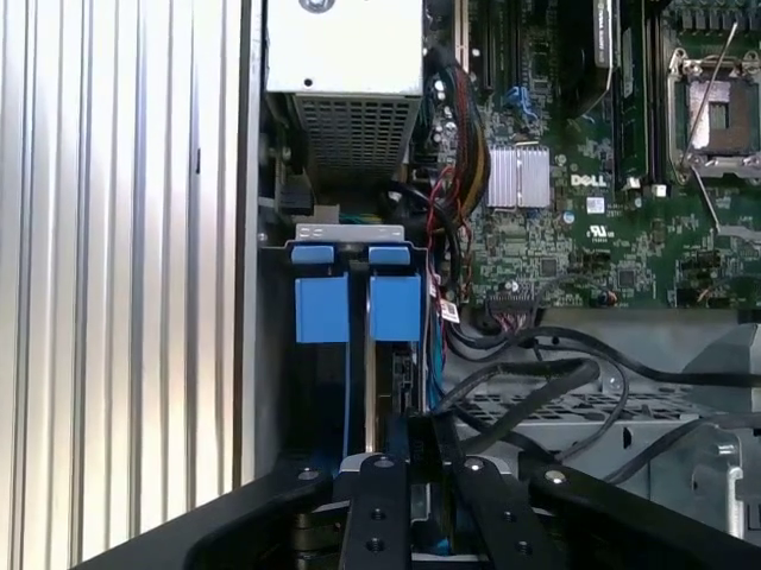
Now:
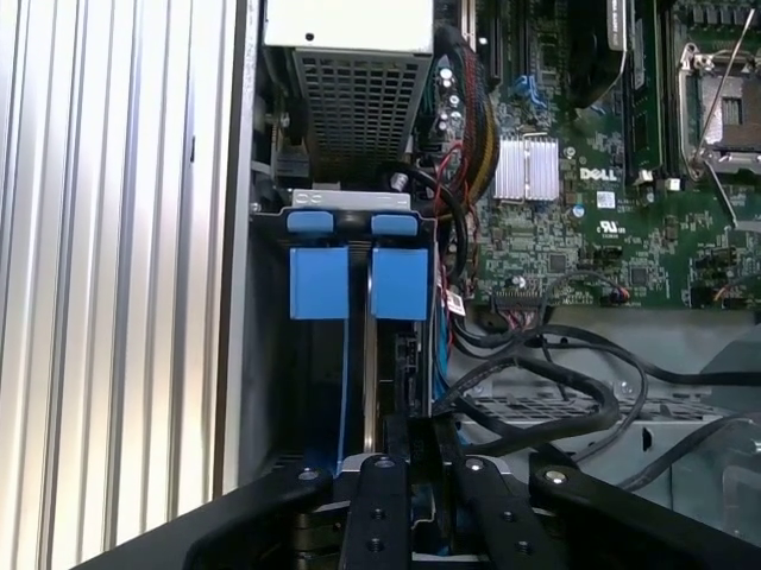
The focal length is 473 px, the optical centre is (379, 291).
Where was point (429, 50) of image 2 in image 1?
[419, 91]
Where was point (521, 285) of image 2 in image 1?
[514, 289]
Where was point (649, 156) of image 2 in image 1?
[637, 163]
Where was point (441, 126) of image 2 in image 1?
[436, 138]
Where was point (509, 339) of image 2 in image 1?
[503, 340]
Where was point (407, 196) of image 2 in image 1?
[400, 227]
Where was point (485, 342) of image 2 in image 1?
[480, 344]
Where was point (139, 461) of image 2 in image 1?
[158, 458]
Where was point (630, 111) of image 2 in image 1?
[620, 117]
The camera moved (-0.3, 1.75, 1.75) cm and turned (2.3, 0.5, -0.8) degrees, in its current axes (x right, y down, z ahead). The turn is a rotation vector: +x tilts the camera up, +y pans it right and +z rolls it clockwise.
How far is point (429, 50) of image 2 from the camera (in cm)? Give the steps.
Same point in image 1: (419, 91)
Lens distortion: small
Without the rotation = (419, 91) rotated by (-2.3, -0.5, 0.8) degrees = (417, 114)
Disparity in y = 114 - 50 = 64 px
Pixels from centre = 114 - 291 = -177 px
Depth = (focal length * move down - pixels from centre * move ahead) / disparity = (473 * 1.75 - (-177) * 1.75) / 64 = (827.75 - (-309.75)) / 64 = 1137.5 / 64 = 17.8 cm
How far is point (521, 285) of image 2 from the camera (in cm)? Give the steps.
Same point in image 1: (514, 289)
Lens distortion: small
Without the rotation = (514, 289) rotated by (-2.3, -0.5, 0.8) degrees = (510, 310)
Disparity in y = 310 - 285 = 25 px
Pixels from centre = 310 - 291 = 19 px
Depth = (focal length * move down - pixels from centre * move ahead) / disparity = (473 * 1.75 - 19 * 1.75) / 25 = (827.75 - 33.25) / 25 = 794.5 / 25 = 31.8 cm
